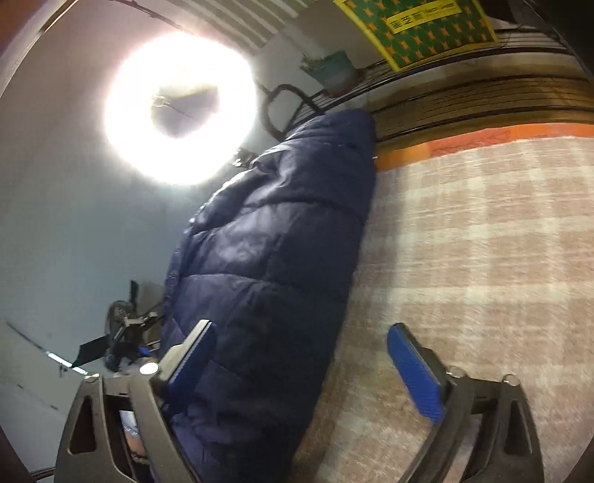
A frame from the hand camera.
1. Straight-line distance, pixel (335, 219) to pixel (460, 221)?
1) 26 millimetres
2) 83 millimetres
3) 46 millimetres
2) 83 millimetres
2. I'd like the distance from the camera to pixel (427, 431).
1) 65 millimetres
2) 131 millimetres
1) 65 millimetres
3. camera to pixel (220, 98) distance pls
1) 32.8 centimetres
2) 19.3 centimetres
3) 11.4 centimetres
1) 32.8 centimetres
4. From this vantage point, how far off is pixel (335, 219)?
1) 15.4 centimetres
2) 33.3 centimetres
1) 15.4 centimetres
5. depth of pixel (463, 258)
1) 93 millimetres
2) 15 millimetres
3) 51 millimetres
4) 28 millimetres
1) 93 millimetres
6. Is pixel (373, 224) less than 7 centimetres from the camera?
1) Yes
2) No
2) No
